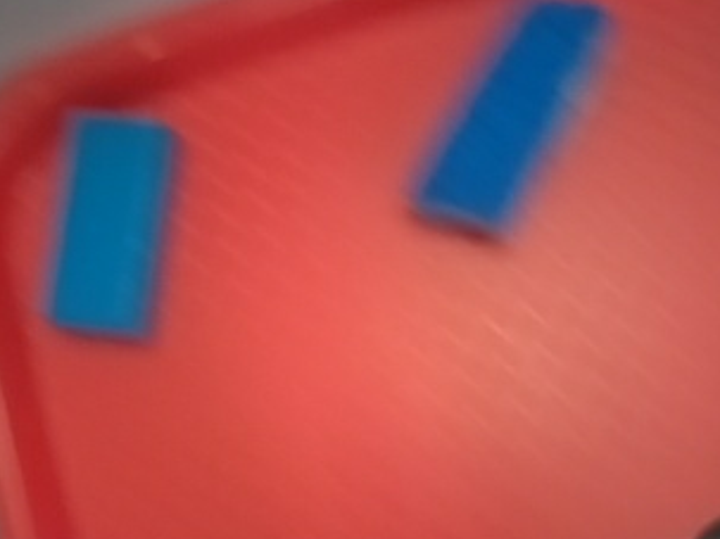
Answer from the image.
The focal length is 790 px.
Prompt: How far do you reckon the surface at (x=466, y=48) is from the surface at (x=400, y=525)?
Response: 142mm

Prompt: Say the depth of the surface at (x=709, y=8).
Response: 237mm

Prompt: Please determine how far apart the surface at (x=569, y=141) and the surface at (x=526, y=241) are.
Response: 33mm

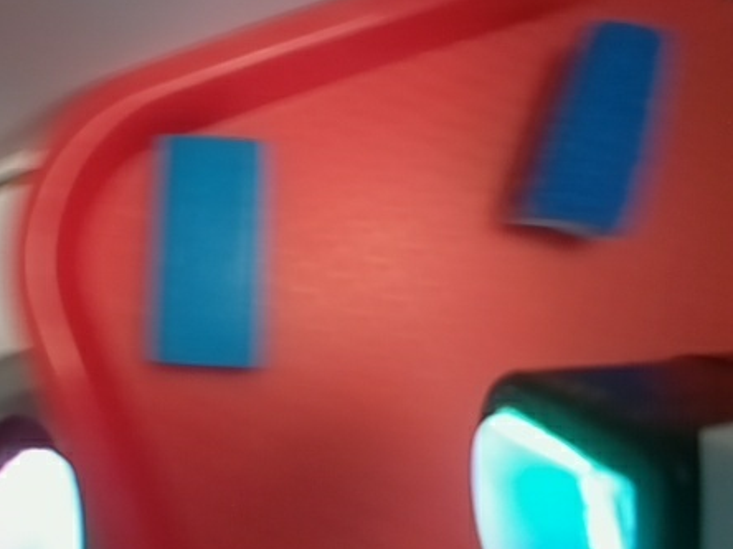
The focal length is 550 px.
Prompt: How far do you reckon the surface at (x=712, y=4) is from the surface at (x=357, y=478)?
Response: 201mm

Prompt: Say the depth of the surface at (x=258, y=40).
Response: 142mm

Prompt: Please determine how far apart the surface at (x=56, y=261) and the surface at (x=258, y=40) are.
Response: 79mm

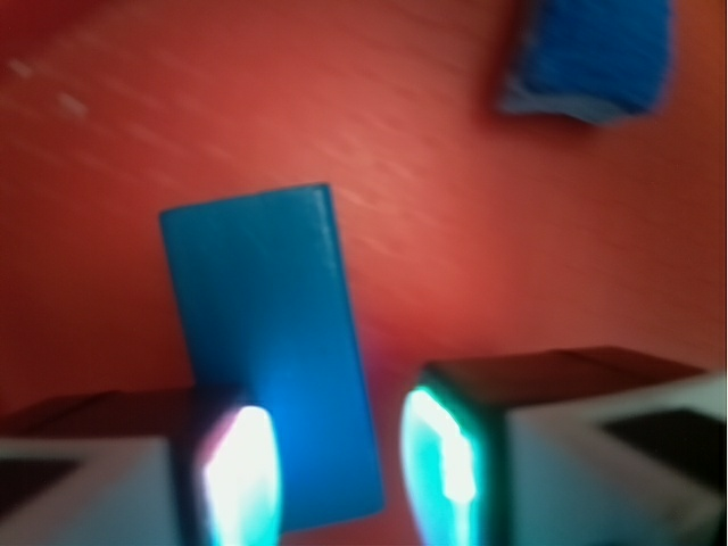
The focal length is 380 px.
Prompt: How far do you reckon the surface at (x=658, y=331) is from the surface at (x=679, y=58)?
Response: 78mm

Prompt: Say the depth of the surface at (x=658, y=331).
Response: 101mm

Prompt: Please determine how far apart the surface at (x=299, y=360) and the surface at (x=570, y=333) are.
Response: 71mm

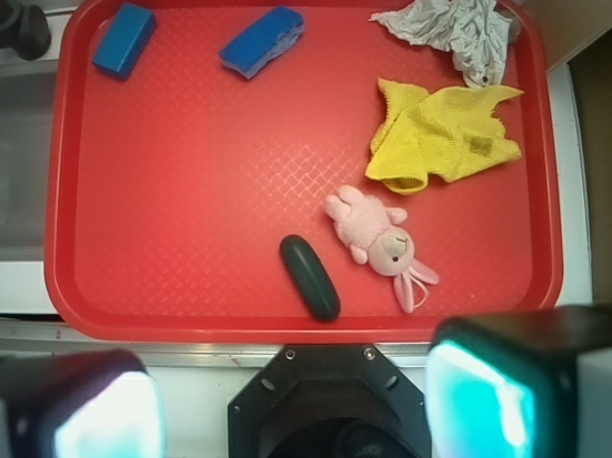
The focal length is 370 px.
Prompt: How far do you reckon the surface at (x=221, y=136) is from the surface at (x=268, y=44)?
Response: 81mm

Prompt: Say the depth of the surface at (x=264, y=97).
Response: 304mm

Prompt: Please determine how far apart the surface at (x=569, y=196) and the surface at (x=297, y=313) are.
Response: 255mm

